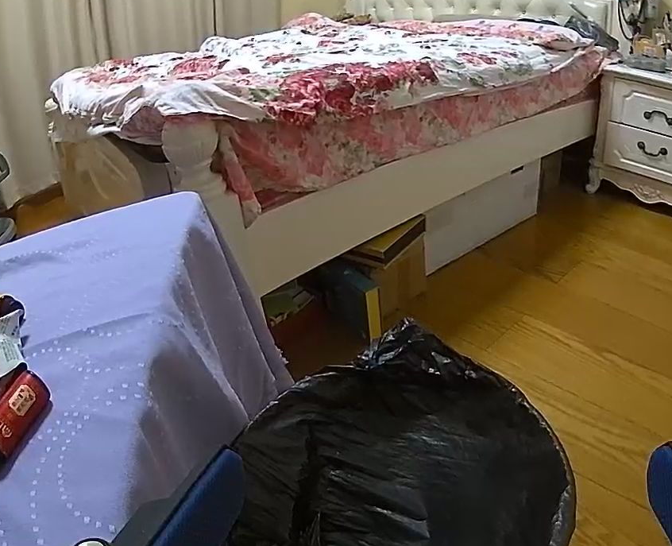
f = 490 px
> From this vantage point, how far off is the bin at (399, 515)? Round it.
It's about 39 cm away.
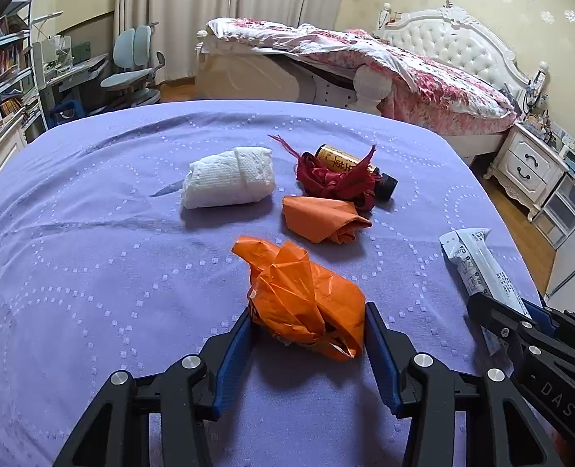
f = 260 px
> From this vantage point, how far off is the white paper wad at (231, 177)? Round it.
It's about 16 cm away.
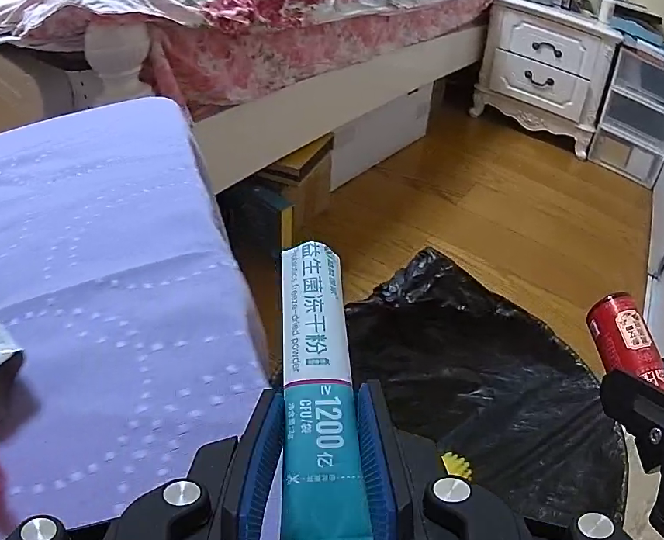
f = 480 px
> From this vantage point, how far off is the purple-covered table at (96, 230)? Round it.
It's about 23 cm away.
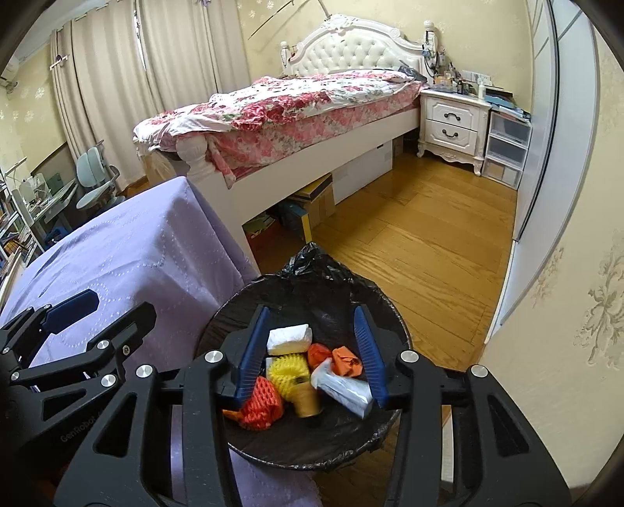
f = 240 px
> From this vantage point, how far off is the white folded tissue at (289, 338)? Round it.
It's about 32 cm away.
